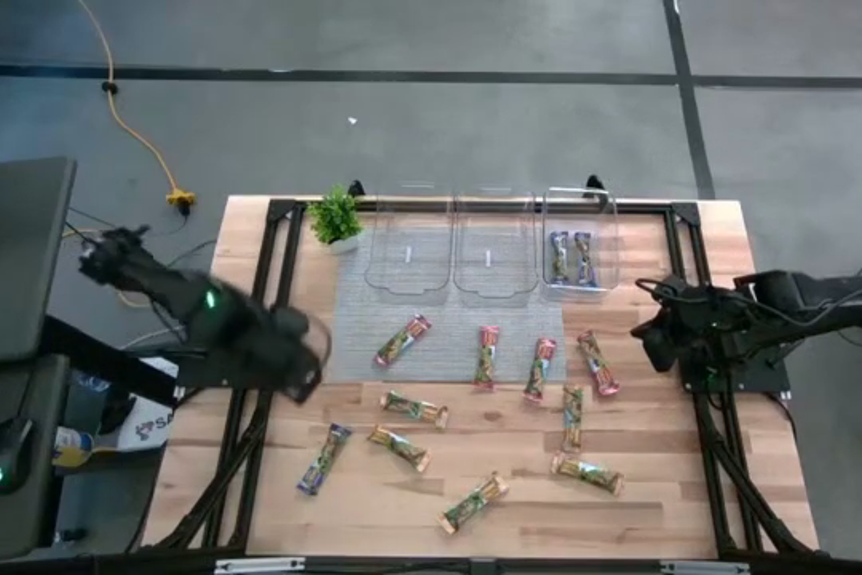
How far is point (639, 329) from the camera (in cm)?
88.3
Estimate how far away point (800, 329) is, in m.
0.857
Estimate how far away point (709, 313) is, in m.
0.701
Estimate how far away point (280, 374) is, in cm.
64.0
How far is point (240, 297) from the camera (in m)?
0.631
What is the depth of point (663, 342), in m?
0.785
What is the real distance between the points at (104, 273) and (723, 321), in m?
0.853
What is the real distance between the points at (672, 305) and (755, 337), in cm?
22.8
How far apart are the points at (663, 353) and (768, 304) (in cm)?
16.1
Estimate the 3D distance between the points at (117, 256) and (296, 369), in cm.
27.2
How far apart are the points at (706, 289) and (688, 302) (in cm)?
3.0
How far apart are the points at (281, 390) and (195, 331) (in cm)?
18.5
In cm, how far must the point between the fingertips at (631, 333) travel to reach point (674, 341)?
9.2
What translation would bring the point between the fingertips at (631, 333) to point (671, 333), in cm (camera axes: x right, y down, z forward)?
3.6, -0.8, -9.0
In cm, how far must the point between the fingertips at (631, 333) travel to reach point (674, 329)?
10.1
